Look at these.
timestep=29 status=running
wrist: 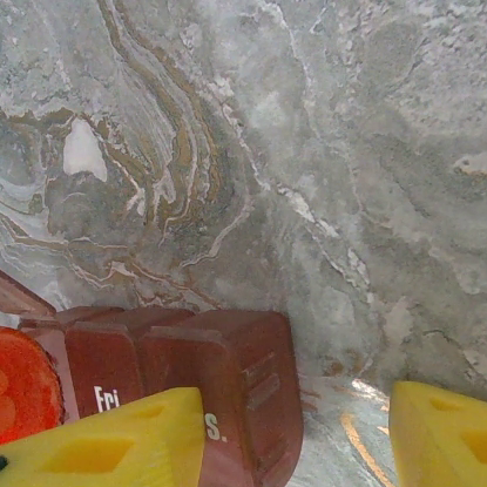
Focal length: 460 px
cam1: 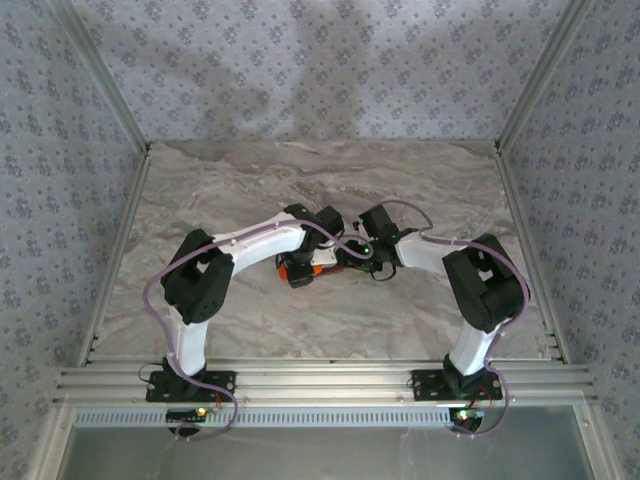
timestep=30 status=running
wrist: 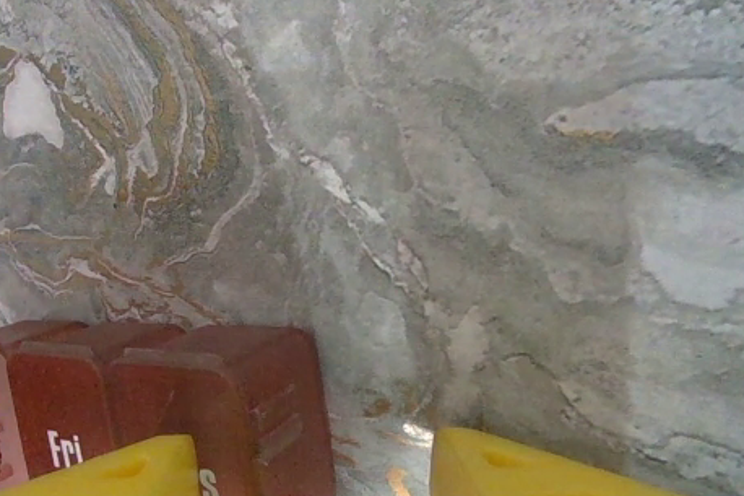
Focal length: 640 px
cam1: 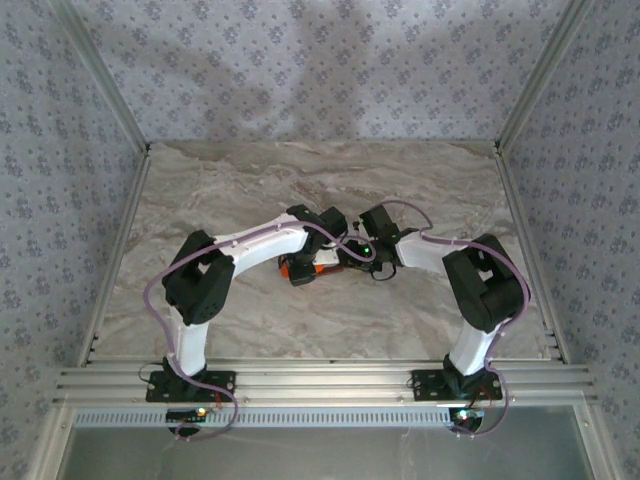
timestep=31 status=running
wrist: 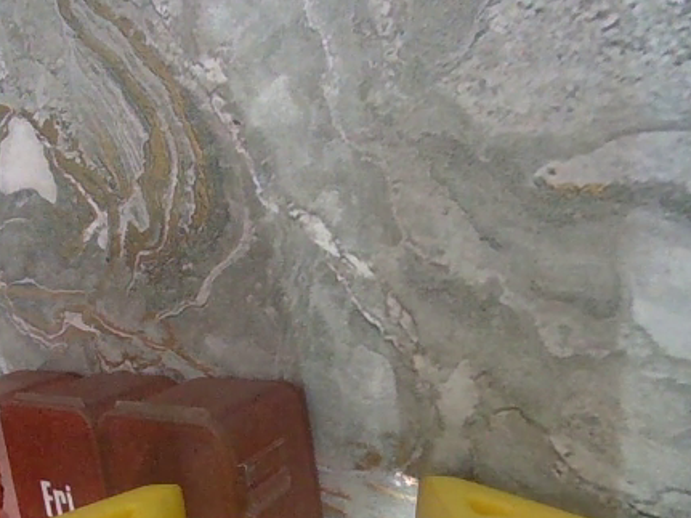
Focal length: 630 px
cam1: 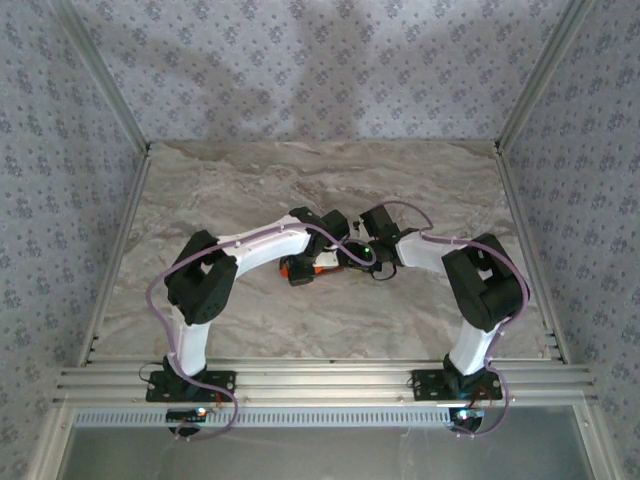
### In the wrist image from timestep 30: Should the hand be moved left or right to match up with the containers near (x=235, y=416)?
My answer: left.

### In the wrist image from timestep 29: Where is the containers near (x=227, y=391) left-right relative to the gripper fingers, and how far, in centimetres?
Roughly 1.4 centimeters left.

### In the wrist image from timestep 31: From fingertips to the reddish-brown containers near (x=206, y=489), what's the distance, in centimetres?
About 1.5 centimeters from the reddish-brown containers near (x=206, y=489).

